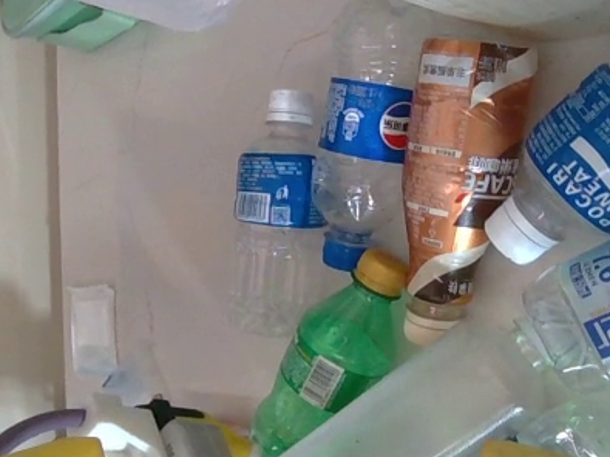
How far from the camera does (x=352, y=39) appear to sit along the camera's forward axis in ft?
1.148

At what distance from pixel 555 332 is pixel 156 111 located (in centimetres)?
43.7

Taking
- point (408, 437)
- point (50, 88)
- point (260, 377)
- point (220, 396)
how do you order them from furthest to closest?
point (50, 88) → point (220, 396) → point (260, 377) → point (408, 437)

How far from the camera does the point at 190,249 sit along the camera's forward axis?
542 millimetres

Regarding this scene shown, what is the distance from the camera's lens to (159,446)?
0.232m

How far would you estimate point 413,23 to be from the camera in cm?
33.1

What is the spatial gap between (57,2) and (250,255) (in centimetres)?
32.1

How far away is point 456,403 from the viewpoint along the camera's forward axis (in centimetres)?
29.1

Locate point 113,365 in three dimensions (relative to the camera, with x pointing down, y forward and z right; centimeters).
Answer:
(14.5, 62.9, -20.2)

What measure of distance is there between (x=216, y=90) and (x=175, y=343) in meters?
0.231

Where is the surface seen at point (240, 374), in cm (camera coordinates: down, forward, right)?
(11.9, 49.0, -5.3)

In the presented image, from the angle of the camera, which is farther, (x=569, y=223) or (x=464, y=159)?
(x=464, y=159)

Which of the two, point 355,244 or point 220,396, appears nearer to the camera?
point 355,244

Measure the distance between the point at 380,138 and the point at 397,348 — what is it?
0.126 meters

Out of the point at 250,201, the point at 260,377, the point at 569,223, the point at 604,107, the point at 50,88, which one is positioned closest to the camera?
the point at 604,107

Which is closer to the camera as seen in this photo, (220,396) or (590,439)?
(590,439)

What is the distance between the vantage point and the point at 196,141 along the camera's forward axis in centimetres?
53.8

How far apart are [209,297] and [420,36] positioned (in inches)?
11.36

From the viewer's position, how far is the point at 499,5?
0.258 meters

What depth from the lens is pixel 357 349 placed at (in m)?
0.353

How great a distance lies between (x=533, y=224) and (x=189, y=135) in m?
0.347

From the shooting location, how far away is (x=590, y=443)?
0.275m

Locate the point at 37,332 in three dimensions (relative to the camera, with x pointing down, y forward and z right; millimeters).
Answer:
(136, 772, -348)
